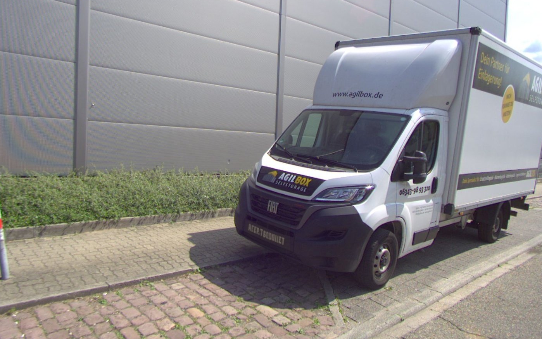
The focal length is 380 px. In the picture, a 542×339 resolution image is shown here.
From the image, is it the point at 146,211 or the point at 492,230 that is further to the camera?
the point at 492,230

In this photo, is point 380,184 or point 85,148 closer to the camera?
point 380,184

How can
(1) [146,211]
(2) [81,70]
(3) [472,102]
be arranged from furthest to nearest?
1. (2) [81,70]
2. (1) [146,211]
3. (3) [472,102]

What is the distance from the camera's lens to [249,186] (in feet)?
16.6

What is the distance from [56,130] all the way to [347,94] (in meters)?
5.07

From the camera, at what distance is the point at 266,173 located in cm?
493

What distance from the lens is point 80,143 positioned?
6.87m

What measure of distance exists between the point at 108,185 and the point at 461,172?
5.56 metres

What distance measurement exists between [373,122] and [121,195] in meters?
4.33

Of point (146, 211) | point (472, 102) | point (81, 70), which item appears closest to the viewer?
point (472, 102)

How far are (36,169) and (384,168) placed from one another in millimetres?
5720

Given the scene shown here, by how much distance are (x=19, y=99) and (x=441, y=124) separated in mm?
6578

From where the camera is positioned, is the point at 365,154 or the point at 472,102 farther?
the point at 472,102

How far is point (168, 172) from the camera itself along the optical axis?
310 inches

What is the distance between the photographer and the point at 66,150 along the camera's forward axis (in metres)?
6.76

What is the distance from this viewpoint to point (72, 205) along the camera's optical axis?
567cm

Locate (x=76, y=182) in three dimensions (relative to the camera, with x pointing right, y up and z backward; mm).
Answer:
(-3404, -229, -6489)

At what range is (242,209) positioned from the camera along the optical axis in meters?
5.01

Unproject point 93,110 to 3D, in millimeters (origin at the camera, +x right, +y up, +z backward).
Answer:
(-3363, 1080, -7035)

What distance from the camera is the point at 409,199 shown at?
474 centimetres

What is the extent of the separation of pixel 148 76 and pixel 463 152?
583 cm

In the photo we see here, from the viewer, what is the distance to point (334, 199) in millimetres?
4422

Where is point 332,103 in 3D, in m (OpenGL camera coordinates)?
(0.89, 0.92, -5.66)
